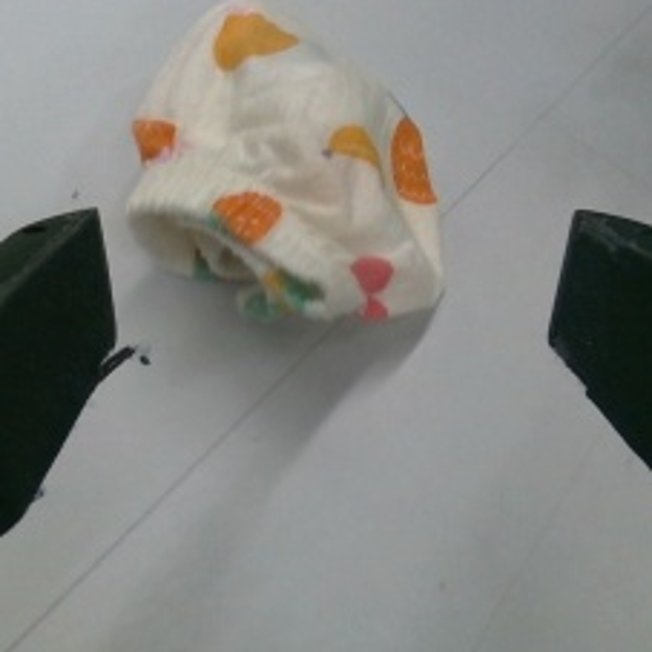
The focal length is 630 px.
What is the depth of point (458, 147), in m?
0.274
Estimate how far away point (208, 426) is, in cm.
19.4
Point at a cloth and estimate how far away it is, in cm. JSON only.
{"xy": [288, 165], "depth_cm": 17.7}
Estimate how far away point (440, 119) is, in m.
0.281
